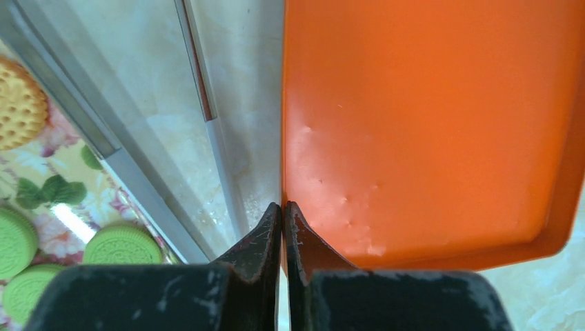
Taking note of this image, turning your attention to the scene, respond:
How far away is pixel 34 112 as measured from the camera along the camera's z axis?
0.496 ft

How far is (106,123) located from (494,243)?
269mm

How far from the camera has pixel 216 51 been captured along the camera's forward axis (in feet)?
0.544

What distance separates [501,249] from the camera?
0.710ft

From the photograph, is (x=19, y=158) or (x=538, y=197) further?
(x=538, y=197)

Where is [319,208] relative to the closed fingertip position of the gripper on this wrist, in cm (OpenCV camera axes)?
(2.0, 0.4, 2.6)

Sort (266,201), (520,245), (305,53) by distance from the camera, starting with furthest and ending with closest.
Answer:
1. (520,245)
2. (266,201)
3. (305,53)

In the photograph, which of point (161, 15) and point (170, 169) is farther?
point (170, 169)

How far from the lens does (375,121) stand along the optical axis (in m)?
0.171

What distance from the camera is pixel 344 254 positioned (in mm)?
186

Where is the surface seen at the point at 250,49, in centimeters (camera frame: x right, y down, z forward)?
(-2.4, -6.7, 16.8)

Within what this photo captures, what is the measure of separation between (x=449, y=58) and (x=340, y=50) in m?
0.067

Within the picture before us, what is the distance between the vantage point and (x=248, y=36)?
0.544 feet

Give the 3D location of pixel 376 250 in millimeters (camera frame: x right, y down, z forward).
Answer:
(54, 54, 192)

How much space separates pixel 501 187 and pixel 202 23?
8.58 inches

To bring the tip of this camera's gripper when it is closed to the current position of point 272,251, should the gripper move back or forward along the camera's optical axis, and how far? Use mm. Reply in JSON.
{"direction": "back", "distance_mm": 59}

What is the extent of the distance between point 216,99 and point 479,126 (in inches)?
6.43

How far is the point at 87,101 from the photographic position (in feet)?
0.527

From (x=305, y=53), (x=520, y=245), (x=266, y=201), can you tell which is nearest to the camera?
(x=305, y=53)

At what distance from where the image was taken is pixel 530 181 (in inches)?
8.14

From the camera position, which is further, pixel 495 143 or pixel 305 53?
pixel 495 143

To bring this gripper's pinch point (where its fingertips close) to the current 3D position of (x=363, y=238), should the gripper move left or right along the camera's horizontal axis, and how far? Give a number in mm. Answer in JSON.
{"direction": "right", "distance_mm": 49}

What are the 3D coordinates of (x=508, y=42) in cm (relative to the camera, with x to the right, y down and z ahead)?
(12.8, -7.4, 17.5)

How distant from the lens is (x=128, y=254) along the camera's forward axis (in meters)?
0.182

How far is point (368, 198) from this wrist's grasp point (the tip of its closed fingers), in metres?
0.060

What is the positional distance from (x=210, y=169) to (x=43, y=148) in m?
0.094

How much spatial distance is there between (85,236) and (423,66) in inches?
8.91
